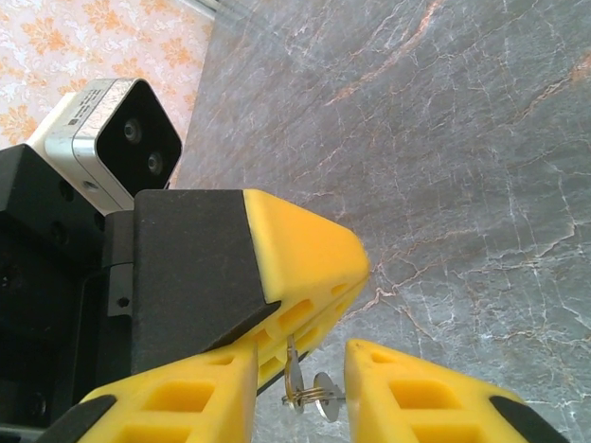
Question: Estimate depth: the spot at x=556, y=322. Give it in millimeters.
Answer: 149 mm.

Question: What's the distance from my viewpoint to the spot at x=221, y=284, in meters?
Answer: 0.088 m.

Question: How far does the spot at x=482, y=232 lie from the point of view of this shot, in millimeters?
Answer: 182 mm.

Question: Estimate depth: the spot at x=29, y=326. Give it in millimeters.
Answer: 85 mm.

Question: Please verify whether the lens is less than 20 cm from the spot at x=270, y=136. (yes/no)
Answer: No.

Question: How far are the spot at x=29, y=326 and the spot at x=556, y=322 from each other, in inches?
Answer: 7.1 in.

